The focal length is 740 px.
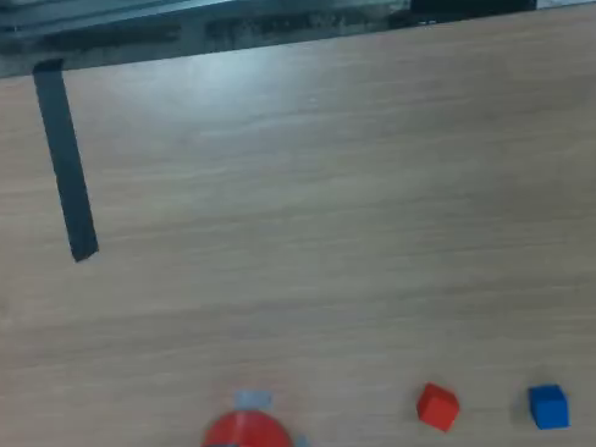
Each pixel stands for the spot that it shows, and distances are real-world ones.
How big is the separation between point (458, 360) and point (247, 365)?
181mm

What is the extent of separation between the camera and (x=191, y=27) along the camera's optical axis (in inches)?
57.15

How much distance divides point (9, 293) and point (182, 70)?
246 millimetres

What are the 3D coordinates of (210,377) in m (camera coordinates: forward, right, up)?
(0.656, -0.076, -0.135)

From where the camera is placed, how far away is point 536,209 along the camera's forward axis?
603 millimetres

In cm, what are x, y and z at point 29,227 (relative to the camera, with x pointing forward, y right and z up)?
(62.8, -22.4, -0.3)

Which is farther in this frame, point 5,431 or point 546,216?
point 5,431

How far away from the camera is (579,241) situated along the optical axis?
1.995ft

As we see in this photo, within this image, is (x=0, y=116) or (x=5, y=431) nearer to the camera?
(x=0, y=116)

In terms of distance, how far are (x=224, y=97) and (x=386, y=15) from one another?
0.92 meters

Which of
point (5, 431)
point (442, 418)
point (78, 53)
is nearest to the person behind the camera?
point (442, 418)

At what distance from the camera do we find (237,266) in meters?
0.63

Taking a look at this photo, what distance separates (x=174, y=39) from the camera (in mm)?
1458

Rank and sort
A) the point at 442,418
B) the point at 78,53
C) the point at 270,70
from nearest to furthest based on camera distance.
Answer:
the point at 270,70, the point at 442,418, the point at 78,53

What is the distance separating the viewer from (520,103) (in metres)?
0.58

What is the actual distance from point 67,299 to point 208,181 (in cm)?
16.2

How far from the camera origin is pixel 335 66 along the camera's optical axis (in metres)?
0.58

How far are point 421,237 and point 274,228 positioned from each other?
0.12 m

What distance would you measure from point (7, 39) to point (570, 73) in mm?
1094

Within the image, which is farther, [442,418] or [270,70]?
[442,418]

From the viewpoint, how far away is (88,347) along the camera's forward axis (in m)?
0.65

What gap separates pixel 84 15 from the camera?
1.34 metres

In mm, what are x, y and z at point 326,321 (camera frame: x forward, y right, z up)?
(637, 24, -84)
